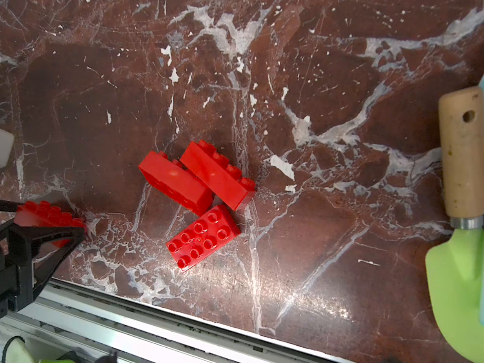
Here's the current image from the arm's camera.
<question>Which direction should the red lego at column 213, row 231 be nudged, right or left, to bring it sideways toward the wooden handle in the picture?
(a) left (b) right</question>
<answer>(b) right</answer>
<question>Looking through the camera, which side of the wooden handle does the red lego at column 213, row 231 sit on, left or right?
(a) right (b) left</question>
<answer>(b) left</answer>
